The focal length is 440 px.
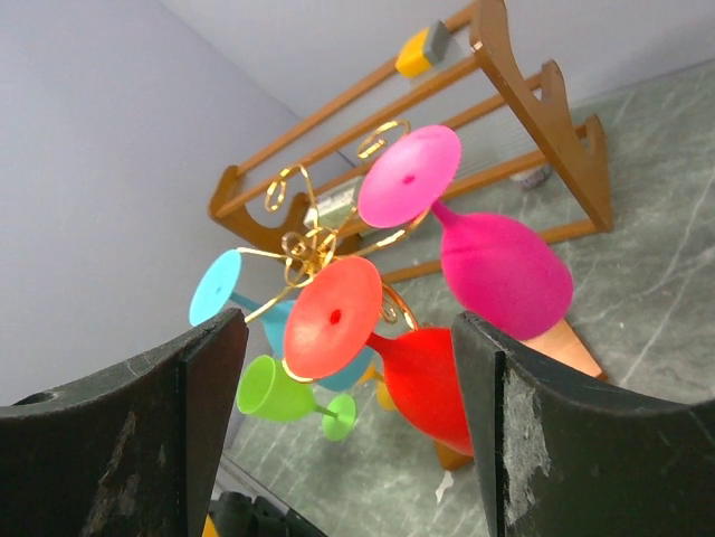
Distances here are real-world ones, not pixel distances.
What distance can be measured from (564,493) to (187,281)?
2.837 ft

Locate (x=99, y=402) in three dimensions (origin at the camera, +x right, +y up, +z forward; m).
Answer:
(-0.044, -0.023, 0.072)

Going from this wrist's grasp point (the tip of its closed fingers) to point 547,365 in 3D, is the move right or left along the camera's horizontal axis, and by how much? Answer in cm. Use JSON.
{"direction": "right", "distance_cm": 4.2}

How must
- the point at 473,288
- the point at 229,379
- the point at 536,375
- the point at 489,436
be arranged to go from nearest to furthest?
the point at 536,375 < the point at 489,436 < the point at 229,379 < the point at 473,288

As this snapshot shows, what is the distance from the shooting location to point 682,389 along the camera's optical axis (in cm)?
40.4

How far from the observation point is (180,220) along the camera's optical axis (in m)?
0.843

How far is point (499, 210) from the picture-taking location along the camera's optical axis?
26.85 inches

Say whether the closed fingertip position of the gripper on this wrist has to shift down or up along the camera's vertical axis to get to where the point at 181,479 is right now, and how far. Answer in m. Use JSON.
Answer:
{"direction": "down", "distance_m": 0.032}

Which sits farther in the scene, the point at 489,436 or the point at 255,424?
the point at 255,424

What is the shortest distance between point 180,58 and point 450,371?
847mm

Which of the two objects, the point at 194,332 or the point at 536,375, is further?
the point at 194,332

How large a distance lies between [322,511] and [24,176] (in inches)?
27.32

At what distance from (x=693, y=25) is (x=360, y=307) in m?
0.605

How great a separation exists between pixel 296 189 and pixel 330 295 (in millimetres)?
763

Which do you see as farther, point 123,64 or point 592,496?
point 123,64

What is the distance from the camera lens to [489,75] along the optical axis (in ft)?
1.246

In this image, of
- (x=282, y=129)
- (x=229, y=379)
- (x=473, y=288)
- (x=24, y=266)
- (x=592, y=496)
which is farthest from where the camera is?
(x=282, y=129)

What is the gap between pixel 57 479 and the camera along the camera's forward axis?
0.060 m

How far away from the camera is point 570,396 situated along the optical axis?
0.074 meters

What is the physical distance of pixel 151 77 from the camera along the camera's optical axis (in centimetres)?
81.5

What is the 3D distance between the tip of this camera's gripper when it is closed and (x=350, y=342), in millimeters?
84

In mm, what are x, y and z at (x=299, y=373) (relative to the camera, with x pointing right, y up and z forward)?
(-36, -59, 240)

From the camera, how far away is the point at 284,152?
643 mm

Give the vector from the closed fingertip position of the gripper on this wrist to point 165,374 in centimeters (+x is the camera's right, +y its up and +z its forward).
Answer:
(-3.9, -0.6, -5.7)

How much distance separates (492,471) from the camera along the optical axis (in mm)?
106

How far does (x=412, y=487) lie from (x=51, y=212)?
2.294 ft

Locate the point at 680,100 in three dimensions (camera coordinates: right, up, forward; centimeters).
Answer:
(40.4, 21.2, 55.7)
